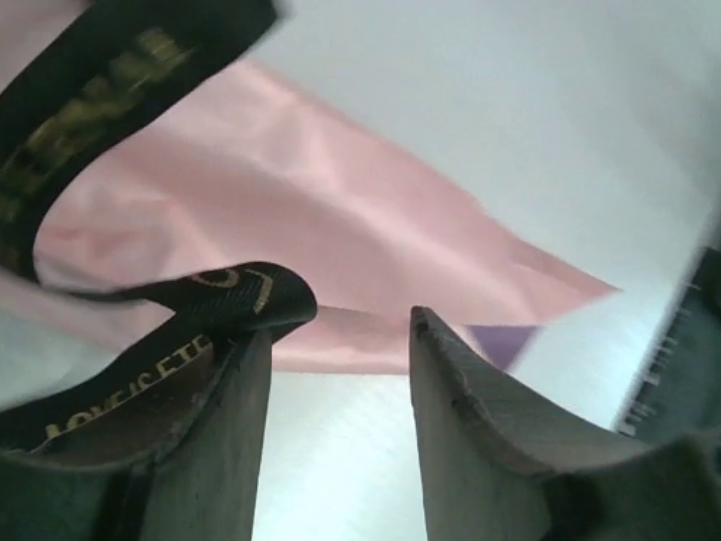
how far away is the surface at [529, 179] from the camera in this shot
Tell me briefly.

That's 33 cm.

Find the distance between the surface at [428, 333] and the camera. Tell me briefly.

It's about 12 cm away.

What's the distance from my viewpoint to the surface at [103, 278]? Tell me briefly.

Approximately 23 cm.

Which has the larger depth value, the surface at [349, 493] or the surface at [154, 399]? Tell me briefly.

That would be the surface at [349, 493].

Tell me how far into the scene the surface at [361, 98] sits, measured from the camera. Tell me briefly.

Somewhere near 29 cm.

